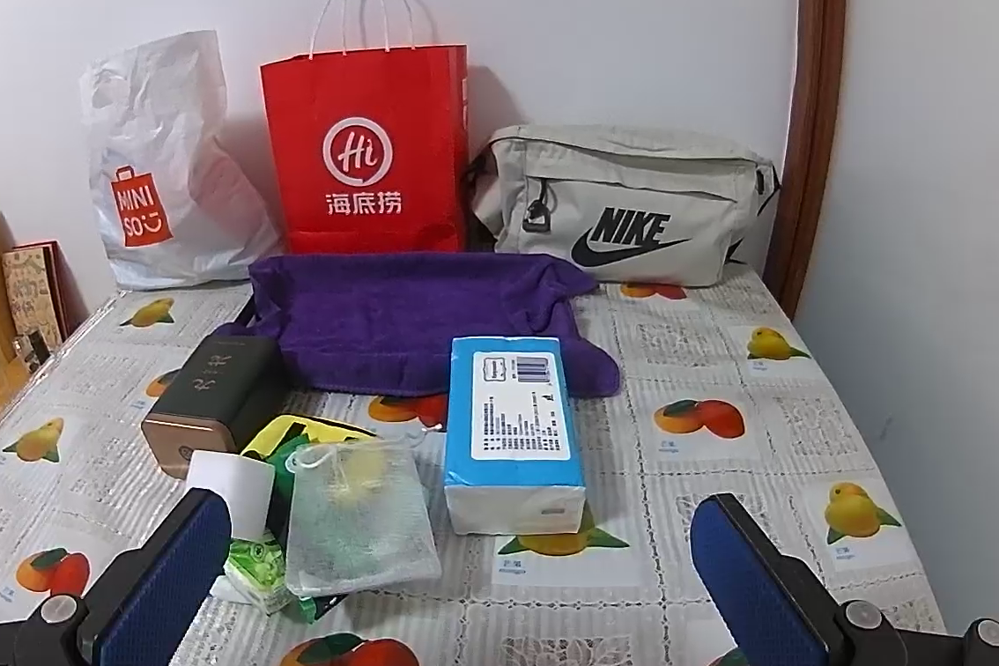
Suppose the robot's fingers can barely span the blue tissue pack. Would they span the Nike bag at <648, 206>?
=> No
If claim one is that the blue tissue pack is narrower than the Nike bag at <648, 206> and claim two is that the blue tissue pack is wider than the Nike bag at <648, 206>, which is accurate, claim one or claim two?
=> Claim one
